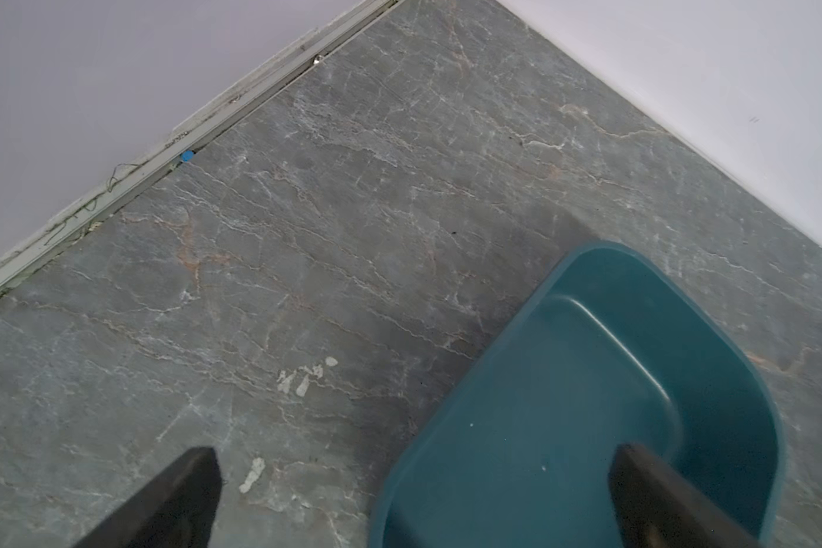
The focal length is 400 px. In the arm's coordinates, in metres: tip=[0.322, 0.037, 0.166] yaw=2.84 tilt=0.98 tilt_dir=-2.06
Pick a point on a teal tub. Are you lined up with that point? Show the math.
Teal tub: at (538, 418)
Spot straight below the gripper: (327, 473)
Gap right in the image ≈ 0.136 m
Gap up in the image ≈ 0.030 m
Image right, in the arm's axes = (cos(yaw), sin(yaw)) = (cos(2.84), sin(2.84)) = (-0.955, 0.297)
Image up, in the arm's axes = (-sin(yaw), cos(yaw)) = (-0.297, -0.955)
Move = gap right × image right + gap up × image up = 0.136 × (-0.955, 0.297) + 0.030 × (-0.297, -0.955) = (-0.139, 0.012) m
New position = tip + move = (0.322, 0.037) + (-0.139, 0.012) = (0.183, 0.049) m
Length of the move = √((-0.139)² + 0.012²) = 0.140 m
Lined up (within 0.02 m)? 0.140 ≥ 0.02, so no
